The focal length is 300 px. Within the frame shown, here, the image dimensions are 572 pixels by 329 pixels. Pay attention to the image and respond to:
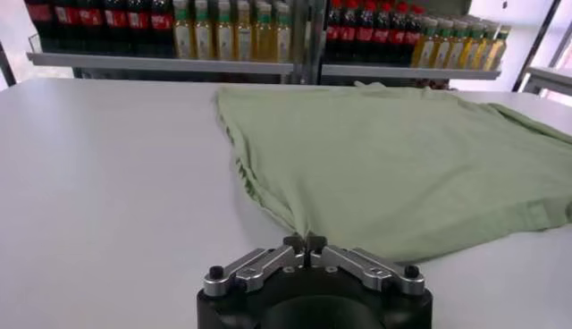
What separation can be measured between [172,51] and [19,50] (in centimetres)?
97.7

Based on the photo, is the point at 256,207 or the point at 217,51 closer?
the point at 256,207

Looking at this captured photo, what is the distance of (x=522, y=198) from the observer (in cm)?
34.1

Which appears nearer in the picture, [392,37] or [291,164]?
[291,164]

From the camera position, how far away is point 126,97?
513 millimetres

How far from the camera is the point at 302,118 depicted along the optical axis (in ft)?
1.58

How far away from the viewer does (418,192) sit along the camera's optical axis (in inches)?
13.01

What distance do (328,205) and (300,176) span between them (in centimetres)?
5.9

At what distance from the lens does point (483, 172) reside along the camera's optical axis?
385 millimetres

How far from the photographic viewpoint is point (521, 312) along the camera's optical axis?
222 millimetres

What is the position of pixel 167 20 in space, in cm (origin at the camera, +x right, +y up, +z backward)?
(-40.7, 51.2, -100.5)

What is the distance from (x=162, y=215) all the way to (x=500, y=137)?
1.756ft

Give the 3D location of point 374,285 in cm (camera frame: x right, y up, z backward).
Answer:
(4.9, -6.4, -16.2)

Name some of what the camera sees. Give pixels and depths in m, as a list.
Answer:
- fabric (402, 152): 0.414 m

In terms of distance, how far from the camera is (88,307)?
19.8cm

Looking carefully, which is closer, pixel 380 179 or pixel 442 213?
pixel 442 213

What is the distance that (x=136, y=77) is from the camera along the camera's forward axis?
4.058 feet

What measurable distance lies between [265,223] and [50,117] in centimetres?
37.7
